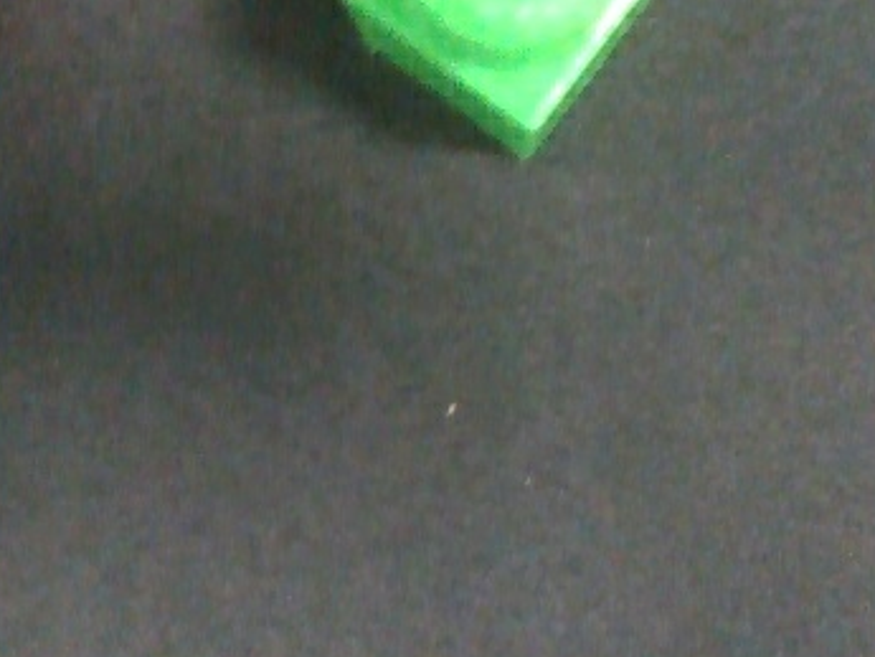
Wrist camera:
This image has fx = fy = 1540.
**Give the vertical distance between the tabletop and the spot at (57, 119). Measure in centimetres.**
0.0

